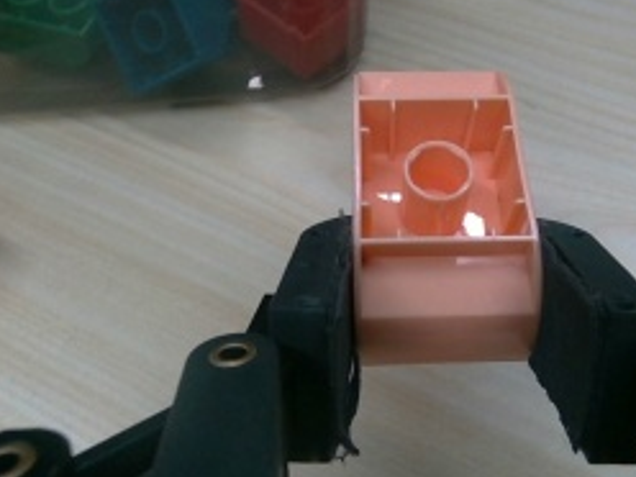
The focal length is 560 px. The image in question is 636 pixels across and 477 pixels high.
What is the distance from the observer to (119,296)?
0.175 metres

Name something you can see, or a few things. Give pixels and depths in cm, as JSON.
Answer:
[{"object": "salmon brick", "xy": [442, 219], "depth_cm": 10.1}]

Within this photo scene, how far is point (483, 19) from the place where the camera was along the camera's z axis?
216 millimetres

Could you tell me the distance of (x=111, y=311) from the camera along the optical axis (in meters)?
0.173

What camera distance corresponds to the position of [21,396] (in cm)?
16.4

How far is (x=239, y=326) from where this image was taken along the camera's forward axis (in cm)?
16.5

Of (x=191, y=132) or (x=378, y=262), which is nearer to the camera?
(x=378, y=262)

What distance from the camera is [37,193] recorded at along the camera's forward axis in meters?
0.198

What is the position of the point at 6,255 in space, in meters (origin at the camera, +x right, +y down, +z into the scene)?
(-0.096, 0.005, 0.187)

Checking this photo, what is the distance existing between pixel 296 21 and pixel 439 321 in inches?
5.12

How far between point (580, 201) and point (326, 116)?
0.092 m

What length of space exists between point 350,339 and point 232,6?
137 mm

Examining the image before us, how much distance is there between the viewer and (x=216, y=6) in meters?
0.184

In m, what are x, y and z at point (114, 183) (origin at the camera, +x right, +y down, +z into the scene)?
(-0.067, -0.019, 0.196)

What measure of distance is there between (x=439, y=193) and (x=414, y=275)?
28 millimetres

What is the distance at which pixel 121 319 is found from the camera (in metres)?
0.171

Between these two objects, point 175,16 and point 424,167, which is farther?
point 175,16

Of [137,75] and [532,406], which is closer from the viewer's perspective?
[532,406]
